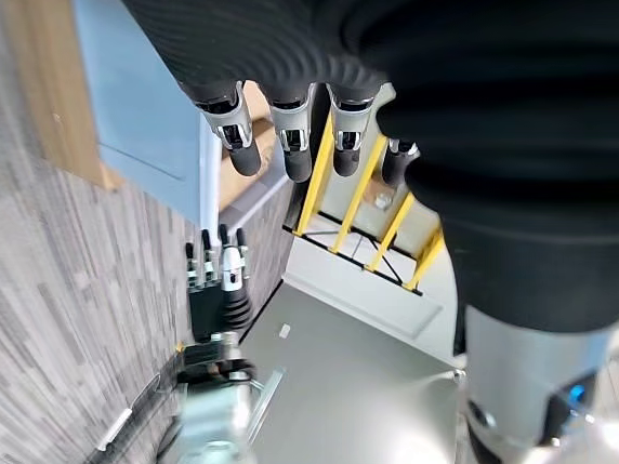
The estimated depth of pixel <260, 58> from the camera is 8.3 centimetres.
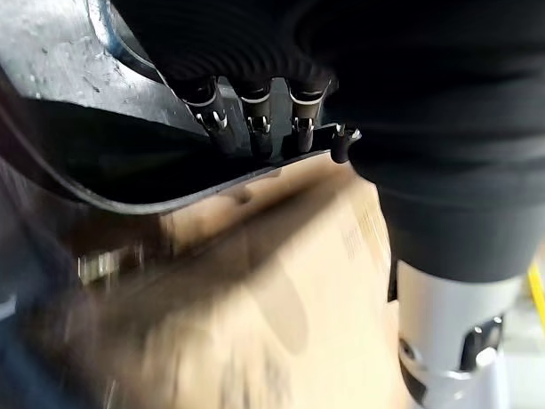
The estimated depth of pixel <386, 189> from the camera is 6.4 centimetres.
